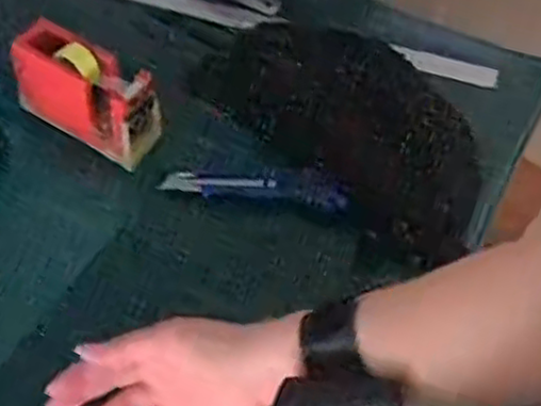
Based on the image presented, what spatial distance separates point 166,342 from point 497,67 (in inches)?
18.87

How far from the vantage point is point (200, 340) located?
0.47 meters

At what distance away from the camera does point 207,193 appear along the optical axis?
0.66 metres

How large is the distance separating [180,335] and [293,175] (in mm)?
239

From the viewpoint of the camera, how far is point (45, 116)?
2.206 ft

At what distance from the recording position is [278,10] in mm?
794

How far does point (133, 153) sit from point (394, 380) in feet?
1.11

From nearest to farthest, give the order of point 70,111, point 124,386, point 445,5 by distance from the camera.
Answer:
point 124,386
point 70,111
point 445,5

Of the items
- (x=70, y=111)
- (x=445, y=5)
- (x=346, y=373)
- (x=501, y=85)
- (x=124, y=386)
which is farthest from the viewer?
(x=445, y=5)

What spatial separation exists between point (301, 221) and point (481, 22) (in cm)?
172.4

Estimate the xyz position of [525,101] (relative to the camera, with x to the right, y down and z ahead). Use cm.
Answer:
(25.3, -10.0, 76.3)

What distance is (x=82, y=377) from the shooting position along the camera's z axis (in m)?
0.51

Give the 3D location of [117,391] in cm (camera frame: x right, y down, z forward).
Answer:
(-10.7, 13.2, 51.3)

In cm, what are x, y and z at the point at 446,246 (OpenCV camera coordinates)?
(15.0, 3.8, 64.6)

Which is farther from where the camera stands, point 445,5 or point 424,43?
point 445,5

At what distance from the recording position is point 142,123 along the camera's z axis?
2.133 ft

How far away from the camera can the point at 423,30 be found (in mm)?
786

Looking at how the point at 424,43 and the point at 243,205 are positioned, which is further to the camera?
the point at 424,43

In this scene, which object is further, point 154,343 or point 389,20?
point 389,20

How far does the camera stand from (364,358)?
0.43m

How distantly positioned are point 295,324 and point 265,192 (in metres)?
0.21

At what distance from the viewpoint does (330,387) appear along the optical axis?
43.1 cm

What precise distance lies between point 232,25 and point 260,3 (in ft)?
0.15
